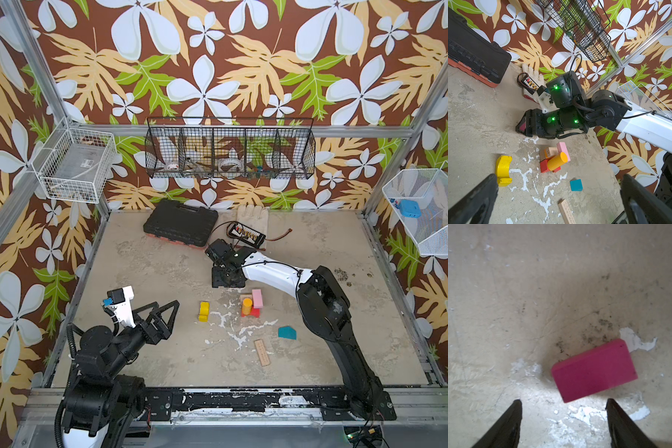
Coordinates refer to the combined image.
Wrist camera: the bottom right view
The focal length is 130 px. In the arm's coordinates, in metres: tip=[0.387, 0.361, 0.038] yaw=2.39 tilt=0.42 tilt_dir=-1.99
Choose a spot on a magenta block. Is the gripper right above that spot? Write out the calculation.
Magenta block: pixel (594, 372)
Where the gripper would land: (563, 402)
Error right in the image ≈ 0.024 m
Error up in the image ≈ 0.024 m
Image right, in the arm's axes = (cos(yaw), sin(yaw)) = (cos(2.39), sin(2.39)) = (-0.731, 0.683)
Image up, in the arm's axes = (-sin(yaw), cos(yaw)) = (-0.683, -0.731)
Move = error right * image right + error up * image up = 0.024 * (-0.731, 0.683) + 0.024 * (-0.683, -0.731) = (-0.034, -0.001) m
Goal = tip + move = (0.387, 0.361) + (-0.034, -0.001) = (0.353, 0.360) m
Distance to move = sqrt((-0.034)^2 + (-0.001)^2) = 0.034 m
Lined up (within 0.02 m)? 0.034 >= 0.02, so no
